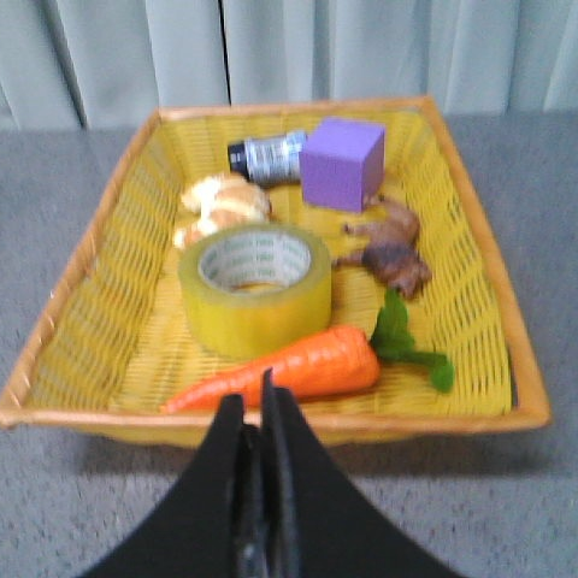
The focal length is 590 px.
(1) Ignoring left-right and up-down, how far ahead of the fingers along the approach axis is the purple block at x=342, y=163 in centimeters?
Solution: 41.1
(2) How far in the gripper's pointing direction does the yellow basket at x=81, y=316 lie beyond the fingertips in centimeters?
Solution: 26.7
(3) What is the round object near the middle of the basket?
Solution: It is a roll of yellowish tape.
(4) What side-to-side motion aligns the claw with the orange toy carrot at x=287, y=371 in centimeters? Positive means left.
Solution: -2.0
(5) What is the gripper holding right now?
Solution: Nothing.
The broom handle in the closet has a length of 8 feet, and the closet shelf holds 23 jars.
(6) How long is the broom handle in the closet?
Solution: The broom handle is 8 feet long.
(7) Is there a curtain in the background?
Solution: Yes, there is.
